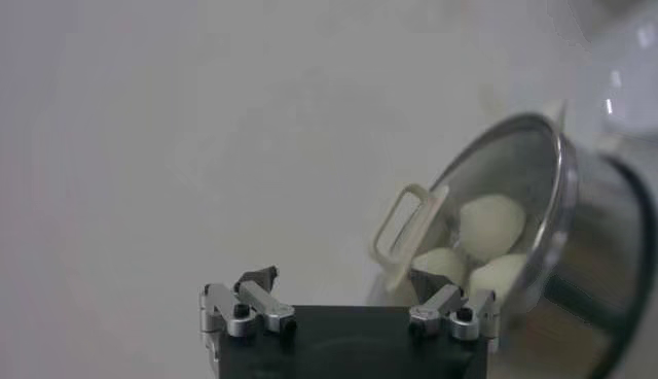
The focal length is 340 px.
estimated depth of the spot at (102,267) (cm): 59.6
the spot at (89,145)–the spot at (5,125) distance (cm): 15.0
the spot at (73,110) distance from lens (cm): 62.5
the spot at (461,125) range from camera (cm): 68.1
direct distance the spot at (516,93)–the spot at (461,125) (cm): 14.7
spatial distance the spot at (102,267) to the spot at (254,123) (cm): 37.5
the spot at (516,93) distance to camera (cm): 70.4
